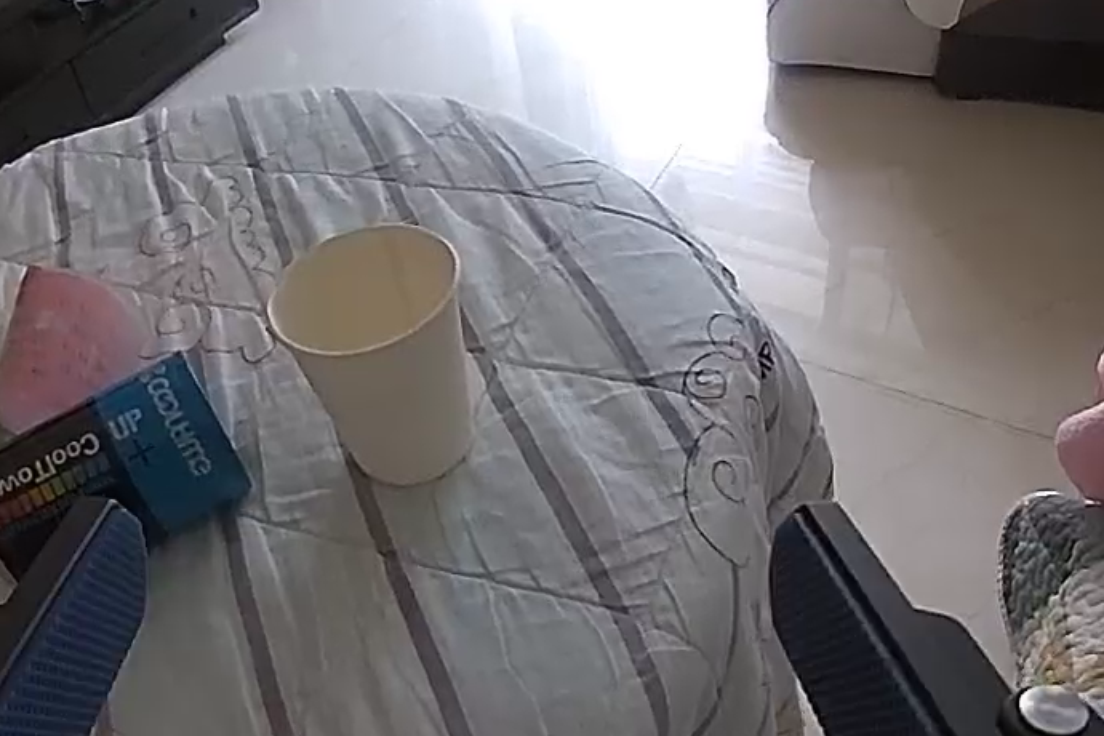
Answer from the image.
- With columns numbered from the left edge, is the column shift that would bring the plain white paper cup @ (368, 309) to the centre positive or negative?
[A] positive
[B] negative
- A
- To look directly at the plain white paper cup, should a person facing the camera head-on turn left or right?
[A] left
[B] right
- B
